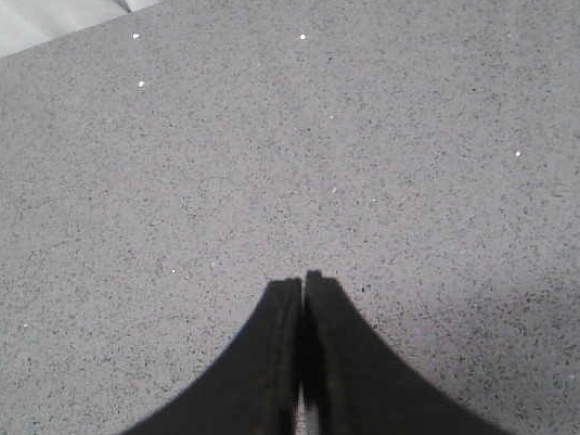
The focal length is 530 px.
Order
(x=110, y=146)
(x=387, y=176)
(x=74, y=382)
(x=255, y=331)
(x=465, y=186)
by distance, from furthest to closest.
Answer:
(x=110, y=146)
(x=74, y=382)
(x=387, y=176)
(x=465, y=186)
(x=255, y=331)

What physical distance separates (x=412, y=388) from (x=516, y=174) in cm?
35.2

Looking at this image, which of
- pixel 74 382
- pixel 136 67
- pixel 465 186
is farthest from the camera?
pixel 136 67

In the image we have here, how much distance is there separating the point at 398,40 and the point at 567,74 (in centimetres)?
14.6

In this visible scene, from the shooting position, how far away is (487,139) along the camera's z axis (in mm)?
408

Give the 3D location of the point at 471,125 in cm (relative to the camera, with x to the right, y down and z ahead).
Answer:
(14.4, -7.3, 41.7)

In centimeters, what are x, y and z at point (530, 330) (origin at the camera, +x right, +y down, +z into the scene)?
(15.5, 7.2, 34.5)

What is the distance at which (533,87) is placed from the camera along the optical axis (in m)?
0.410

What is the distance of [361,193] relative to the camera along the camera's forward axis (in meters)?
0.429

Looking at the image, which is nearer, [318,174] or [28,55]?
[318,174]

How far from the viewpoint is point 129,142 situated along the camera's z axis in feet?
1.805

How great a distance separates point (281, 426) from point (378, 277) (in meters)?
0.328

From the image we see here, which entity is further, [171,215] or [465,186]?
[171,215]

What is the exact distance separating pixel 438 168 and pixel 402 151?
0.111ft

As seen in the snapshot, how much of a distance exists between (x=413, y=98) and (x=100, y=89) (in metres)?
0.357

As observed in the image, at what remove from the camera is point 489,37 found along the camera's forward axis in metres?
0.443

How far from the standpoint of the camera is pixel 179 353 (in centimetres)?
43.3

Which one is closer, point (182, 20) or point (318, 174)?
point (318, 174)

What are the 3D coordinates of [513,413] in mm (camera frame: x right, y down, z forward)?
(137, 120, 331)

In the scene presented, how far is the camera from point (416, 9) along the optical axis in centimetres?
48.4

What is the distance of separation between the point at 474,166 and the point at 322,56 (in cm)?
18.7

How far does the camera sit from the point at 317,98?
0.485 m

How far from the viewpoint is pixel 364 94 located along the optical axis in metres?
0.467
